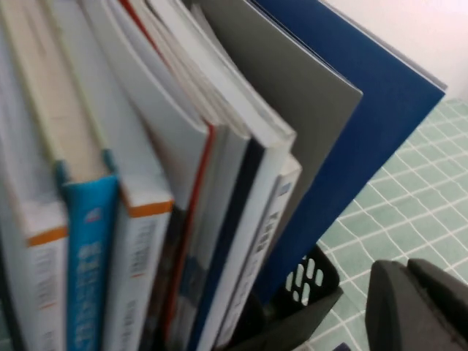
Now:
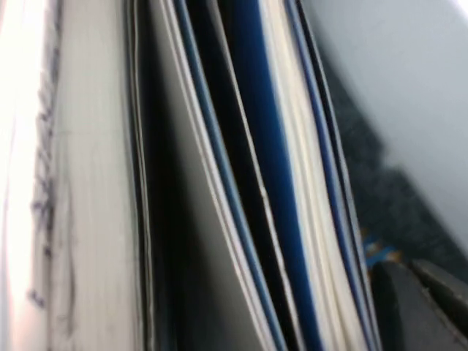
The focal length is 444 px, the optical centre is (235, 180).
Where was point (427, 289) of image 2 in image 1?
on the gripper
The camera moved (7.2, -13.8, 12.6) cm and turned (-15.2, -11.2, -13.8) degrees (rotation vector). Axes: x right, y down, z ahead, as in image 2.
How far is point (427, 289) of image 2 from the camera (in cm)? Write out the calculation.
In image 1: it moves with the camera, so can't triangulate
Depth by eye ≈ 9.7 cm
